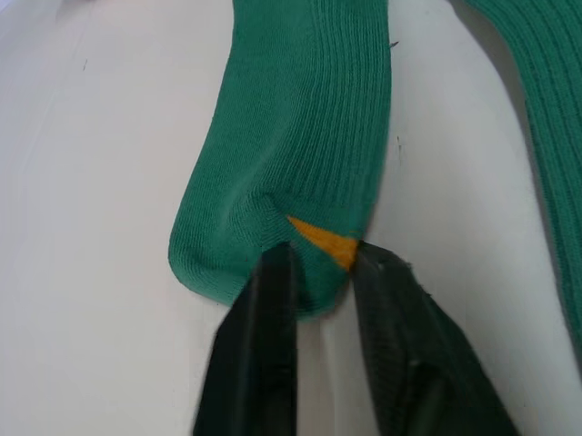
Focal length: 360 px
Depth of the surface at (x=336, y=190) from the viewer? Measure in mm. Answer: 104 mm.
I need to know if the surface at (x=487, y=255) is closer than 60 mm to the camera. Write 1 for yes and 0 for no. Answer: 0
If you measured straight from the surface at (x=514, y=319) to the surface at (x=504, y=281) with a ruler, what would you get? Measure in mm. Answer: 9 mm.
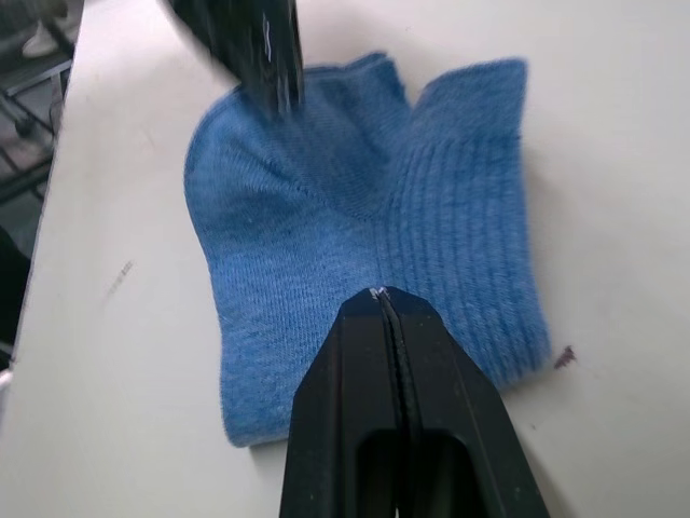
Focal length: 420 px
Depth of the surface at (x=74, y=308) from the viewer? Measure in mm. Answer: 173 mm.
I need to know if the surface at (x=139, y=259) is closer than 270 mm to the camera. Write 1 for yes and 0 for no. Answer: 1
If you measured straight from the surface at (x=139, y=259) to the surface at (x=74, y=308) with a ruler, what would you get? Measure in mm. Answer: 32 mm.
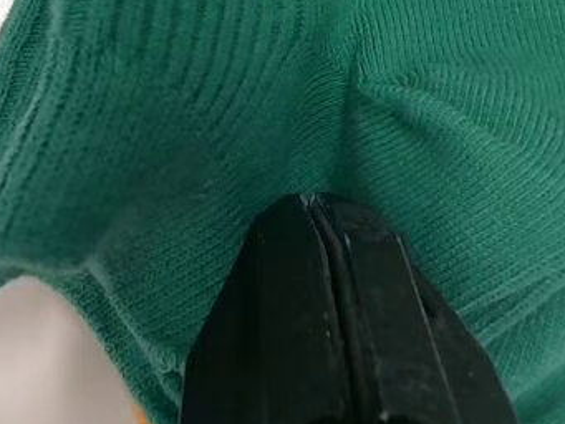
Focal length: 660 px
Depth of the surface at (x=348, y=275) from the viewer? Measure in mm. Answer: 71 mm.
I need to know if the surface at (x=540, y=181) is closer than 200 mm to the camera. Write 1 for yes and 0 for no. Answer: 1
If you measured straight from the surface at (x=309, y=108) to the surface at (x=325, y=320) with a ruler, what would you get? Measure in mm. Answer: 40 mm.
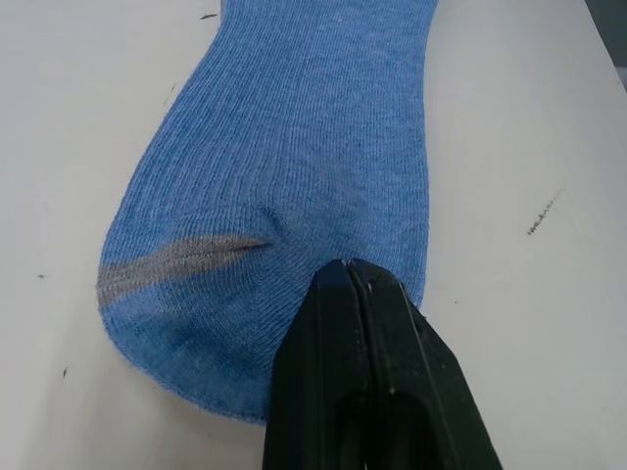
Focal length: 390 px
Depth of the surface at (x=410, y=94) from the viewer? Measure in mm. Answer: 130 mm.
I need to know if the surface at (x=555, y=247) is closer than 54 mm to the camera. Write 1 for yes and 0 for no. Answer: 0
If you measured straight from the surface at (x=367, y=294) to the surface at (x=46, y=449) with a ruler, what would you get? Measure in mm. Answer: 87 mm.
